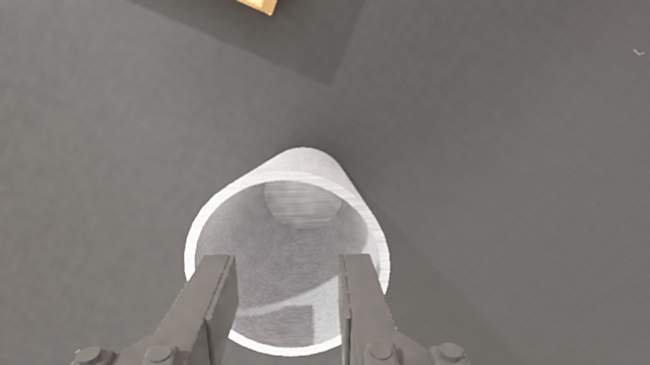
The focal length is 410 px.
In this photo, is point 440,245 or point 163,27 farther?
point 440,245

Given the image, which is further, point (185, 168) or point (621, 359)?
point (621, 359)

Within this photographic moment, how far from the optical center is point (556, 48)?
197 millimetres

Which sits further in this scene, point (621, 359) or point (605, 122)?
point (621, 359)

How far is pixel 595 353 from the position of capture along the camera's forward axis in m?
0.24

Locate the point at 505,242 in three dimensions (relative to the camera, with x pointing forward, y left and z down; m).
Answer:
(0.226, -0.100, 0.034)

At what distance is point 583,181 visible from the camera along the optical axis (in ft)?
0.71

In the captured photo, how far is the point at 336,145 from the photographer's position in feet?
0.69

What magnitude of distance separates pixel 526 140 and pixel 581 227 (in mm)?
60

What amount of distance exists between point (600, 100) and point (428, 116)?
0.09 meters

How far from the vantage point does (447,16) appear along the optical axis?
194mm

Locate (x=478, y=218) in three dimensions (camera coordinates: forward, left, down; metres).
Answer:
(0.222, -0.084, 0.020)

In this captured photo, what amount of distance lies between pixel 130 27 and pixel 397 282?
0.19 m

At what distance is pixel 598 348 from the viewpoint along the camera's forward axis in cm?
24.4

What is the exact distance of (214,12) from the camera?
0.20 meters

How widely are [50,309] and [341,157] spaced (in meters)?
0.20

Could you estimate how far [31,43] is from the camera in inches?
7.87
